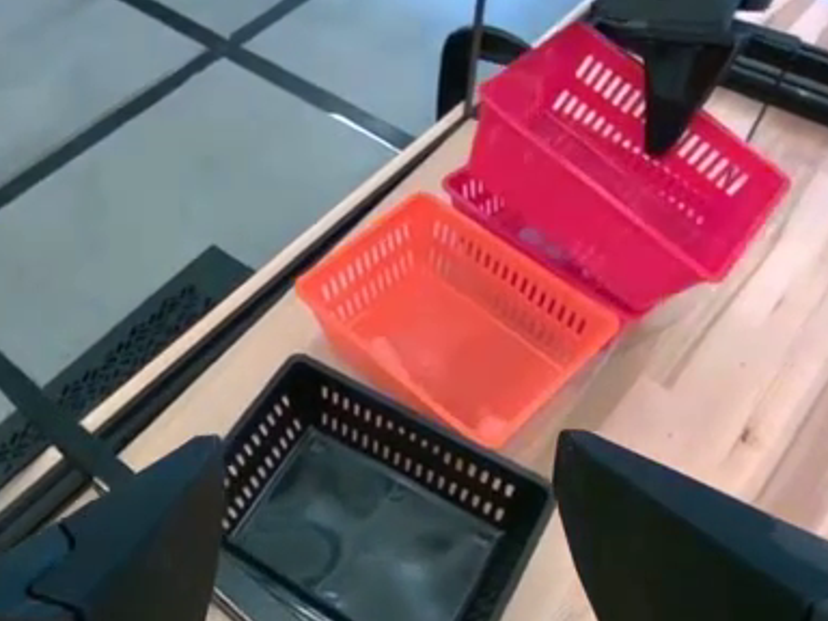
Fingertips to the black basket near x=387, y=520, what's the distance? roughly 299 mm
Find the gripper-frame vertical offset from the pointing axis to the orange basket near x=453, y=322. down 93 mm
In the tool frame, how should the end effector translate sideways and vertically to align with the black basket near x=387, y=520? right 25 mm, down 174 mm
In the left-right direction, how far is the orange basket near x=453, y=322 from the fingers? right 77 mm
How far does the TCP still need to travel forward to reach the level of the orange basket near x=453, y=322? roughly 354 mm
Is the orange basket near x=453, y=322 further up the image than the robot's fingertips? yes
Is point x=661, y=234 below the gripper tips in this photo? no
